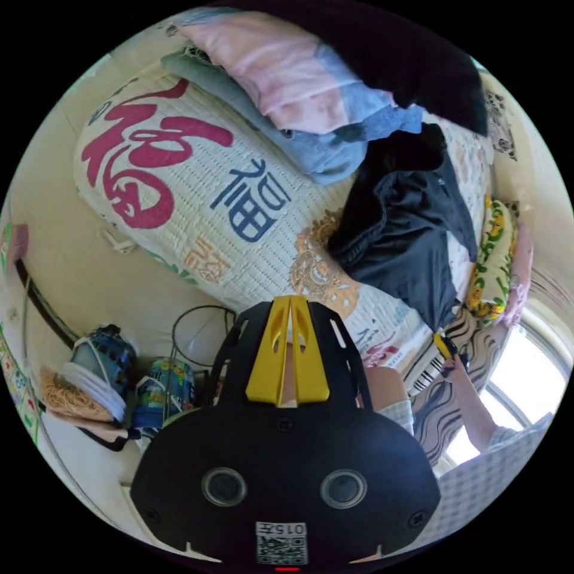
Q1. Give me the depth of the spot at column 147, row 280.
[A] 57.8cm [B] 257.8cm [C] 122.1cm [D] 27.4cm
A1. A

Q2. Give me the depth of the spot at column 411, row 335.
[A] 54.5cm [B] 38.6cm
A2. A

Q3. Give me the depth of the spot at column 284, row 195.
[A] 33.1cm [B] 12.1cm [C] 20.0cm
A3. C

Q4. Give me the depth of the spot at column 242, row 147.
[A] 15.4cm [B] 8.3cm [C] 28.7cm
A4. A

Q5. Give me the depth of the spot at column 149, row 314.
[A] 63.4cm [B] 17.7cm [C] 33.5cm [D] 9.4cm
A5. A

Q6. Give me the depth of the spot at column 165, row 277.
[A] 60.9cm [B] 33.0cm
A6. A

